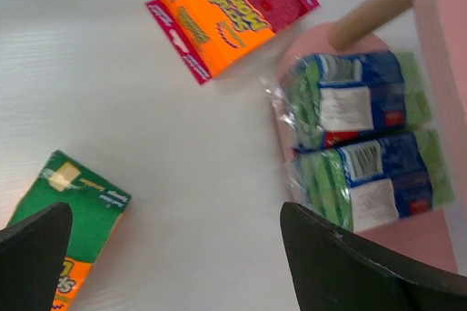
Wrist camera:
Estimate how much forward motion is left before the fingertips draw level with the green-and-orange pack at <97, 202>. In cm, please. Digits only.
7.3
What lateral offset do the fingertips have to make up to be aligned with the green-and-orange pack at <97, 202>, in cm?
6.2 left
